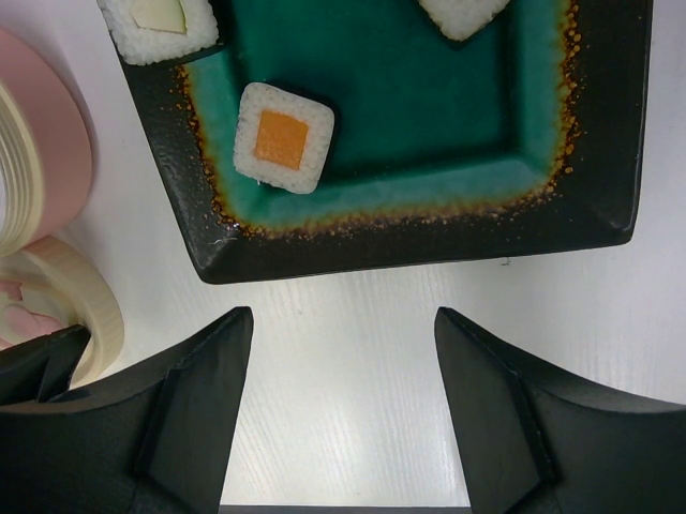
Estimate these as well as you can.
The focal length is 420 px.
For the orange-centred square, the width is 2.0 centimetres.
The distance from the camera to the orange-centred square is 17.5 centimetres.
